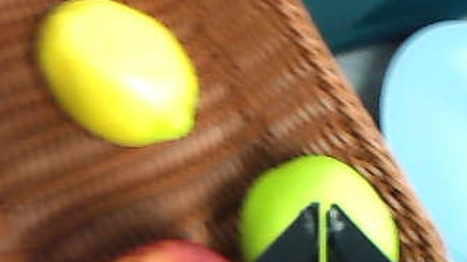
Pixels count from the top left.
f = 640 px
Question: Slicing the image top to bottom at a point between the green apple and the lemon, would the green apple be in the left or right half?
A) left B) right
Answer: B

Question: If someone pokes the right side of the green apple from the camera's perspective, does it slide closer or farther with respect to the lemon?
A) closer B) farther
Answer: A

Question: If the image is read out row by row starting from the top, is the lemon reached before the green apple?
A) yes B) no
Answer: A

